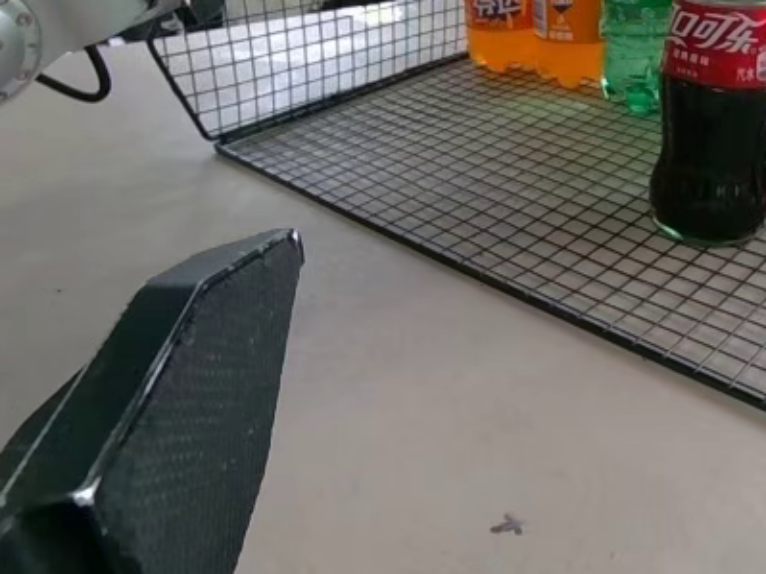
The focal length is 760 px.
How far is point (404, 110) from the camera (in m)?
0.50
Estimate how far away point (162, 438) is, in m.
0.06
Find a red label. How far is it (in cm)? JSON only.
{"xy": [730, 47], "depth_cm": 31.0}
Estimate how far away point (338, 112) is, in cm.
50.6
